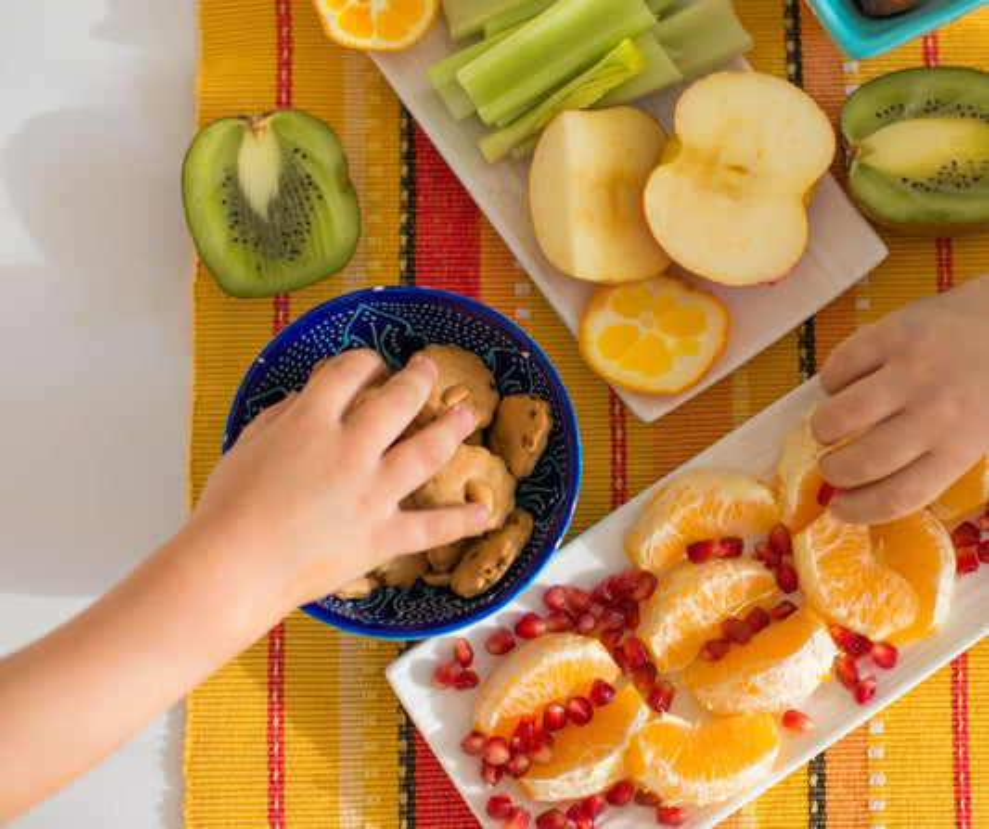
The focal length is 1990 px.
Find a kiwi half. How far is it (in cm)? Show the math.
Location: (269, 203)
Edge pixels: (240, 115), (299, 286)
Span in the image = √((299 - 240)² + (286 - 115)²) = 181 px
Physical span ≈ 6.3 cm
Depth = focal length × physical span / span in the image = 1990 × 6.3 / 181 = 69.3 cm
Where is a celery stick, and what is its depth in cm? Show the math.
Location: (566, 99)
Edge pixels: (483, 153), (641, 52)
Span in the image = √((641 - 483)² + (153 - 52)²) = 188 px
Physical span ≈ 6.4 cm
Depth = focal length × physical span / span in the image = 1990 × 6.4 / 188 = 67.7 cm
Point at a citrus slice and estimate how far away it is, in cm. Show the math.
Location: (704, 757)
Edge pixels: (629, 766), (778, 748)
Span in the image = √((778 - 629)² + (766 - 748)²) = 150 px
Physical span ≈ 4.9 cm
Depth = focal length × physical span / span in the image = 1990 × 4.9 / 150 = 65.0 cm
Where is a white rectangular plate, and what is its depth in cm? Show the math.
Location: (568, 297)
Edge pixels: (372, 56), (824, 305)
Span in the image = √((824 - 372)² + (305 - 56)²) = 516 px
Physical span ≈ 17.8 cm
Depth = focal length × physical span / span in the image = 1990 × 17.8 / 516 = 68.6 cm
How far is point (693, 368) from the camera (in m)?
0.676
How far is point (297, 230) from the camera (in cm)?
69.3
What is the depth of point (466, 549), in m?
0.647
